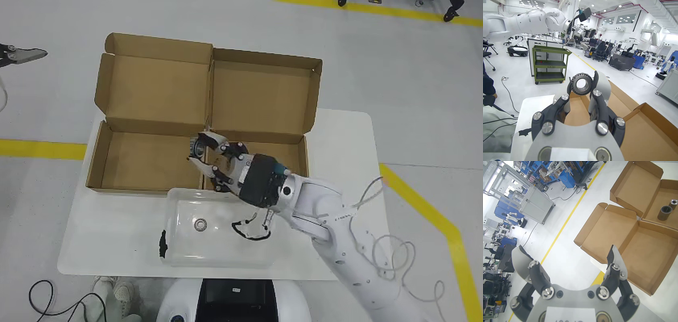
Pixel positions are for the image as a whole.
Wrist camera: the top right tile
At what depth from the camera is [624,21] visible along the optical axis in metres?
4.732

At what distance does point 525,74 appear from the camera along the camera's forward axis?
67.10 inches

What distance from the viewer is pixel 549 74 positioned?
165.2 centimetres

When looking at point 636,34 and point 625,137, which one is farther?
point 636,34

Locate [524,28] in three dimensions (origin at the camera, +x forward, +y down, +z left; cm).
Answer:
(32.7, -25.8, 27.9)

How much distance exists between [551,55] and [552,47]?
0.644 ft

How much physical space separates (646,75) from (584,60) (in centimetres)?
281.4

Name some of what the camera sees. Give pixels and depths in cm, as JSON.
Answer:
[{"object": "bearing", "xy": [582, 92], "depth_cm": 11.9}]

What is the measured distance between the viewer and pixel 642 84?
91.30 inches

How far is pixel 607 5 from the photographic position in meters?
4.201

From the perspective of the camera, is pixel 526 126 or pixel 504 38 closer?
pixel 504 38

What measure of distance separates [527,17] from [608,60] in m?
3.949

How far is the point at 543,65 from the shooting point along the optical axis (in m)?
1.345

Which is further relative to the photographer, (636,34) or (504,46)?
(636,34)

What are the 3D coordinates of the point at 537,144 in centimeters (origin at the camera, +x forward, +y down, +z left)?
(4.9, 4.5, 3.0)

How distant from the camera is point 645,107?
327 millimetres

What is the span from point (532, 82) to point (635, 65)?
424.1 centimetres

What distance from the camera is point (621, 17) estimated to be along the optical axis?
4811 mm
